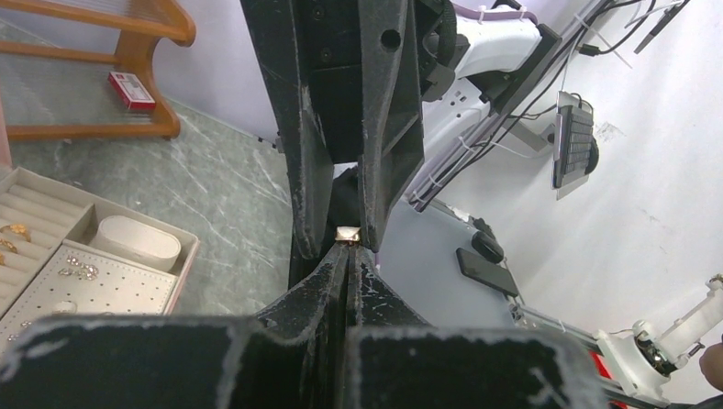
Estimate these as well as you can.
The scene depth at the spot at x=86, y=185 is 476 mm.
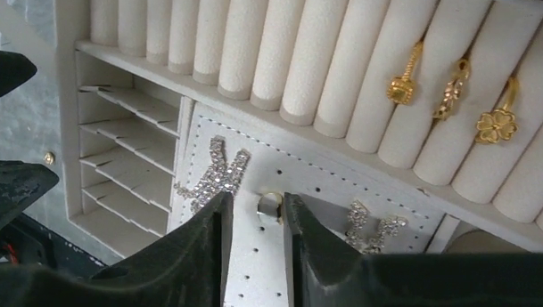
The scene depth at the spot at x=173, y=95 is 188 mm.
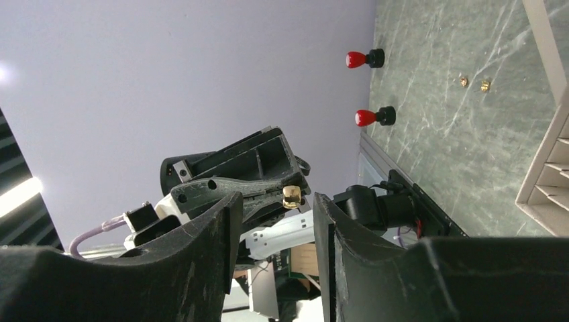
The scene depth at the spot at x=392, y=24 is 576 mm.
